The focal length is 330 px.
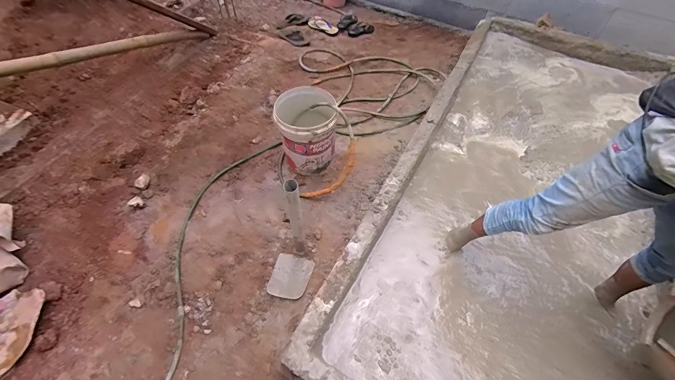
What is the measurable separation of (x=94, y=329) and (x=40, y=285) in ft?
1.131

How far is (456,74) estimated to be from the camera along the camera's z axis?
1.919 meters

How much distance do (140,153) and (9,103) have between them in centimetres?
91.6

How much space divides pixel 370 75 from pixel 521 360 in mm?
1816

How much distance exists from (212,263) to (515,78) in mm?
2036

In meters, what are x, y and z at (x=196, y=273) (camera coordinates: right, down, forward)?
(-0.636, 0.376, 1.489)

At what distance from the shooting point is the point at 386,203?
139.9cm

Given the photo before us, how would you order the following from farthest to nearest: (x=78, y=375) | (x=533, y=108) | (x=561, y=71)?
(x=561, y=71)
(x=533, y=108)
(x=78, y=375)

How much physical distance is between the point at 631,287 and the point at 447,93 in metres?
1.152

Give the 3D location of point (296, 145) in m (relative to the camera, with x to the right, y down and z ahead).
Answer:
(-0.201, -0.222, 1.640)

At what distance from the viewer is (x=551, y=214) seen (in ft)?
3.306

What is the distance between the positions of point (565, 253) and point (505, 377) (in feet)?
2.123

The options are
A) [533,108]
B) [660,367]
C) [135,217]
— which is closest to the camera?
[660,367]

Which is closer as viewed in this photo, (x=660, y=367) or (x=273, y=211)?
(x=660, y=367)

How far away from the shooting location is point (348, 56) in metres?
2.417

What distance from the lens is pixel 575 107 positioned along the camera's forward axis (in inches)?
74.97

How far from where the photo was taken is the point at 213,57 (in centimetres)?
243.1

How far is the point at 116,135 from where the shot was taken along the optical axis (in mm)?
2060

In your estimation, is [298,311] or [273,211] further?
[273,211]

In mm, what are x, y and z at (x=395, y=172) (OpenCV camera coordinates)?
(266, -82, 1515)

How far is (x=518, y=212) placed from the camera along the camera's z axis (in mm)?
1099

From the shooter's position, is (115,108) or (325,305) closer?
(325,305)

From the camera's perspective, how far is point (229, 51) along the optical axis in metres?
2.445
